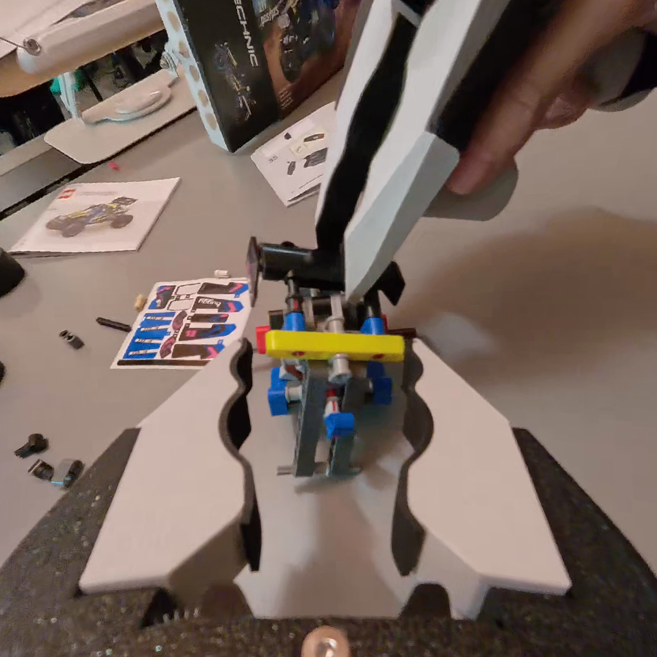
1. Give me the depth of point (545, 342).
20.3 cm
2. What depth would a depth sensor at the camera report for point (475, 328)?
21.7 cm
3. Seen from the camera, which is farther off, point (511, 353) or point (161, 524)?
point (511, 353)
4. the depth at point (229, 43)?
36.6 cm
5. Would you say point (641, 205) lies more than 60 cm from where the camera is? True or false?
false
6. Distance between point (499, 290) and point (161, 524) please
21.7 cm
